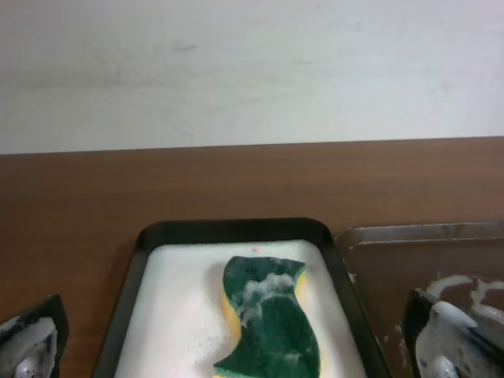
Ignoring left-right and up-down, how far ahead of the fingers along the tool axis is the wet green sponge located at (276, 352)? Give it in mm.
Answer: 84 mm
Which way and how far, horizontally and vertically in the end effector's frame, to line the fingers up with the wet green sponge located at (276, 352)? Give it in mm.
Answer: 27 mm right, 123 mm down
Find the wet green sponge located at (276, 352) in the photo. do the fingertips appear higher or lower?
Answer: higher
